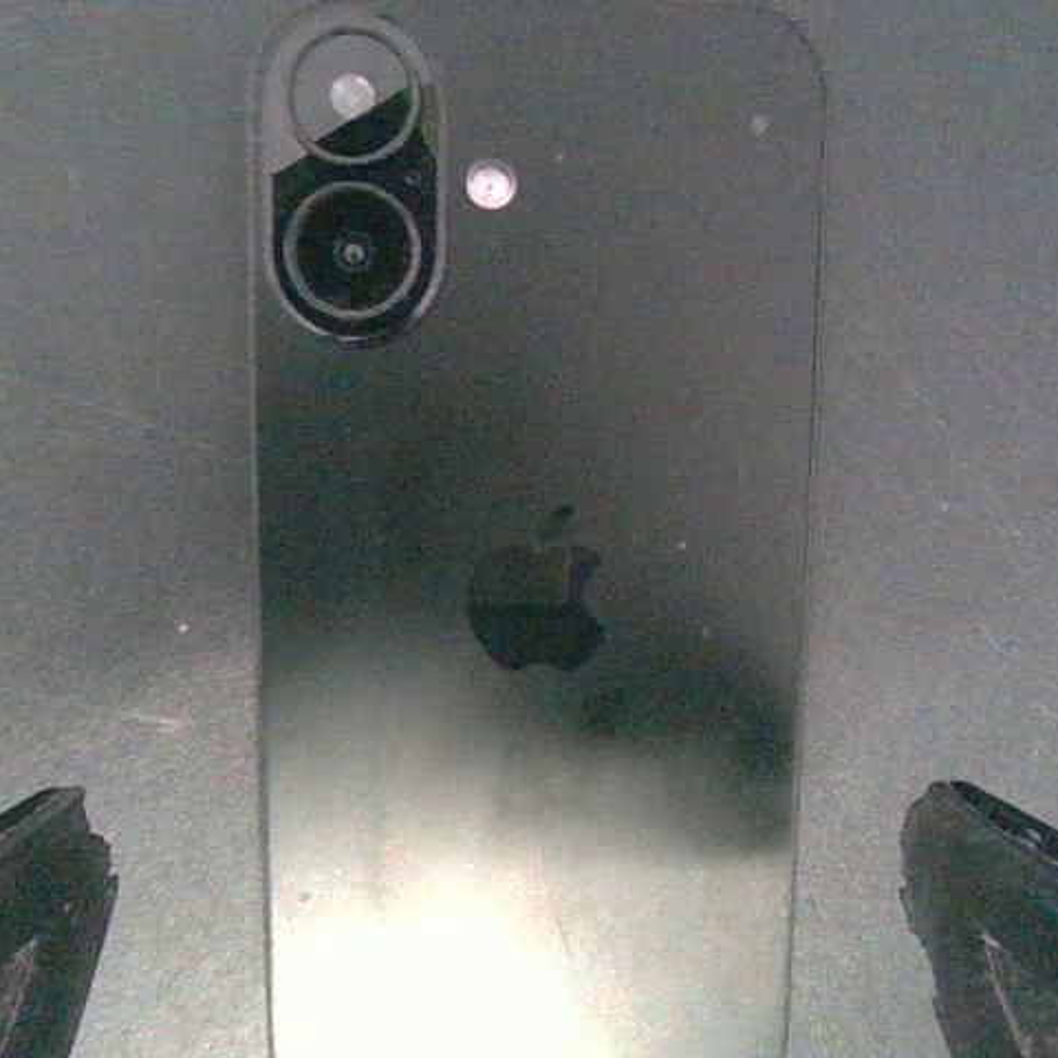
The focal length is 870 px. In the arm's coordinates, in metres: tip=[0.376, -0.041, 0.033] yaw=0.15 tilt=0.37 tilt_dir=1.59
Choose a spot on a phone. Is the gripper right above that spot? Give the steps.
Phone: pixel (538, 214)
Going straight down, the gripper lands at: (497, 756)
Error right in the image ≈ 0.005 m
Error up in the image ≈ 0.073 m
Image right, in the arm's axes = (cos(yaw), sin(yaw)) = (cos(0.15), sin(0.15)) = (0.989, 0.149)
Image up, in the arm's axes = (-sin(yaw), cos(yaw)) = (-0.149, 0.989)
Move = error right × image right + error up × image up = 0.005 × (0.989, 0.149) + 0.073 × (-0.149, 0.989) = (-0.006, 0.073) m
Target = tip + move = (0.376, -0.041) + (-0.006, 0.073) = (0.370, 0.032) m
Distance to move = √((-0.006)² + 0.073²) = 0.073 m
Lined up (within 0.02 m)? 0.073 ≥ 0.02, so no
